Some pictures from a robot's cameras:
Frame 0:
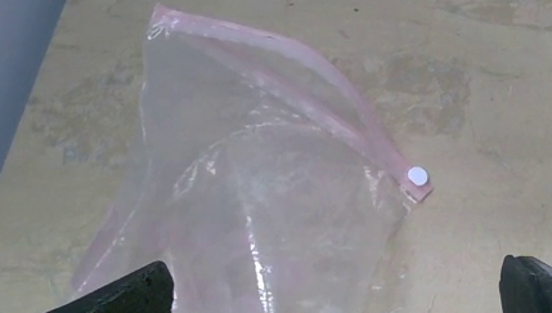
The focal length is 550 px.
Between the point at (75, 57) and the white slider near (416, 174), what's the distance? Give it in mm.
339 millimeters
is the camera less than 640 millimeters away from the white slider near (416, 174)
yep
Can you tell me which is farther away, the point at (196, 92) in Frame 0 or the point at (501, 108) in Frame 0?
the point at (196, 92) in Frame 0
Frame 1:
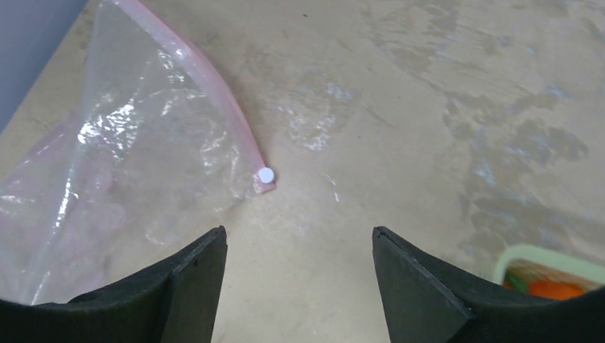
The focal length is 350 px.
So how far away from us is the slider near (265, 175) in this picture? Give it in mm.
352 millimeters
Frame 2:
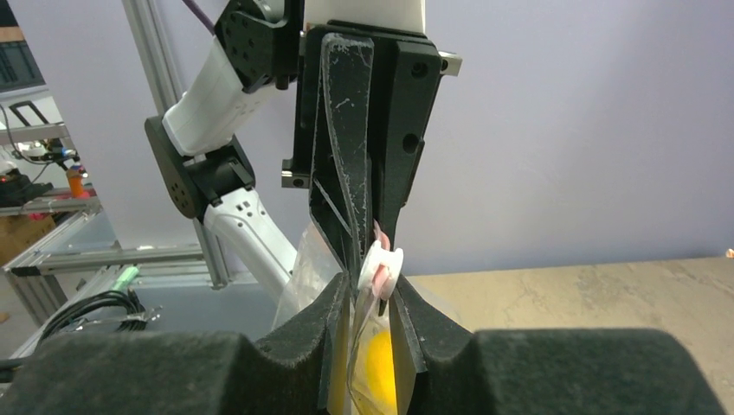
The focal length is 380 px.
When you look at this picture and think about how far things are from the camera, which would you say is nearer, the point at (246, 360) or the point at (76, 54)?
the point at (246, 360)
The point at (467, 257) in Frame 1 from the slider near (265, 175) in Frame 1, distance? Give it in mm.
203 millimeters
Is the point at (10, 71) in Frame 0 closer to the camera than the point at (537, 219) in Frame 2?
yep
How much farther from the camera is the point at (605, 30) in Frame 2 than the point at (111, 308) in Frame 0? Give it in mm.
463 millimeters
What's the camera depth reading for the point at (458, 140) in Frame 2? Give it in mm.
653 millimeters
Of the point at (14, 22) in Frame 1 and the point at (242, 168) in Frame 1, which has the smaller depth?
the point at (242, 168) in Frame 1
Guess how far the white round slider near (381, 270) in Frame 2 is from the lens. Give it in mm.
116 millimeters
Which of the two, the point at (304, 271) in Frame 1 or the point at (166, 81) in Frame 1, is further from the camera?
the point at (166, 81) in Frame 1
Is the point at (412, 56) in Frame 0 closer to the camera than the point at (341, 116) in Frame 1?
nope
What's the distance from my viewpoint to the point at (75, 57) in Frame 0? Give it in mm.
556 millimeters
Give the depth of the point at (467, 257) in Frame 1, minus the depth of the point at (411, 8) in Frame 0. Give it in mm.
-202 millimeters
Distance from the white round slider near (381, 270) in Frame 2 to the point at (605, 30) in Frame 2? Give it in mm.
651 millimeters
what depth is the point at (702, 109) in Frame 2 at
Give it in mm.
629 millimeters
